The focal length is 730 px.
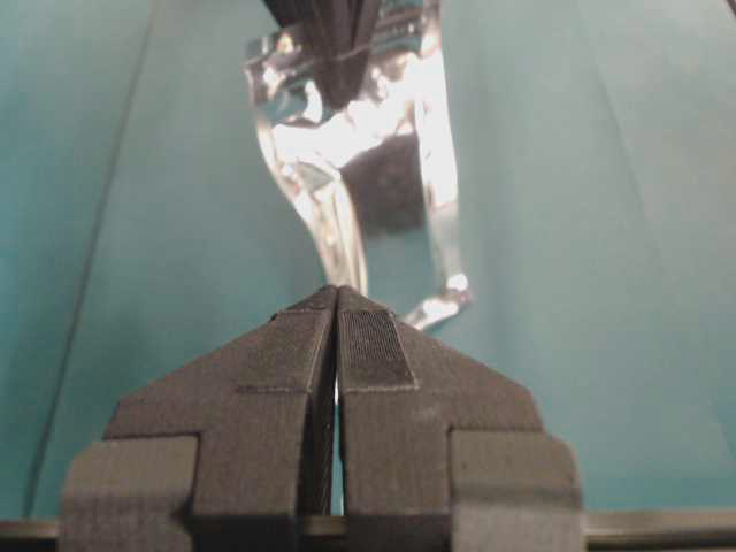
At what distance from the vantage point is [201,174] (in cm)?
48.0

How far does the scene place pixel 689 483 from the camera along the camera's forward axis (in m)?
0.365

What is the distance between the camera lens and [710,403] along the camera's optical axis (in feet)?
1.274

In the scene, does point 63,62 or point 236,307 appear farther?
point 63,62

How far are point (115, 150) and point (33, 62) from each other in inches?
4.58

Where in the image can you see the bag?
(346, 151)

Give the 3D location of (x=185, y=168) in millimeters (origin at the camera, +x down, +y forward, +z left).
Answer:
(-69, 484, 112)

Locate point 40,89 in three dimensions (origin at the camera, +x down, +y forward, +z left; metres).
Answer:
(-0.133, 0.527, 0.227)

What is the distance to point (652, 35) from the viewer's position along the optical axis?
0.552 metres

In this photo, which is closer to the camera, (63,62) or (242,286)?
(242,286)

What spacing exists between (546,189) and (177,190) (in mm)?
238

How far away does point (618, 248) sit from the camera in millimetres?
445

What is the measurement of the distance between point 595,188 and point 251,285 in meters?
0.229

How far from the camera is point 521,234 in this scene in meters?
0.452

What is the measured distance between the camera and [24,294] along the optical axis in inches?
16.95

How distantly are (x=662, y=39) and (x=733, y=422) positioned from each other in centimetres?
30.7

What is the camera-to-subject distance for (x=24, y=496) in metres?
0.362
